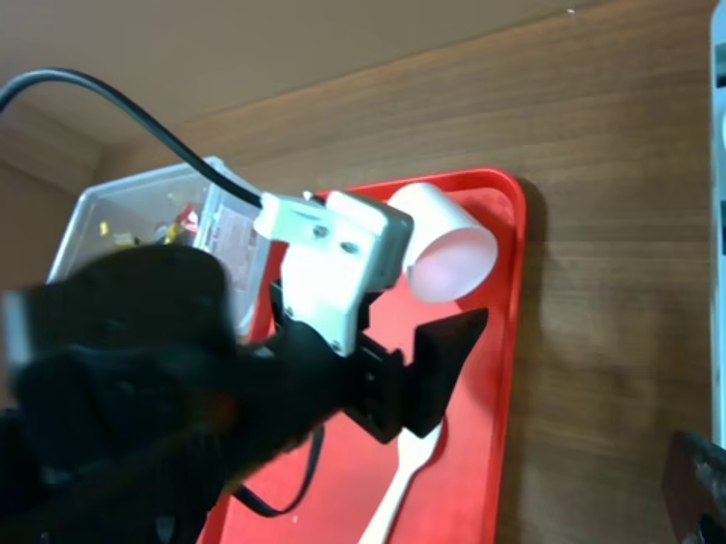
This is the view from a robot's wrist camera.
The separation between the fingertips and the white spoon measures thirty-one centimetres.
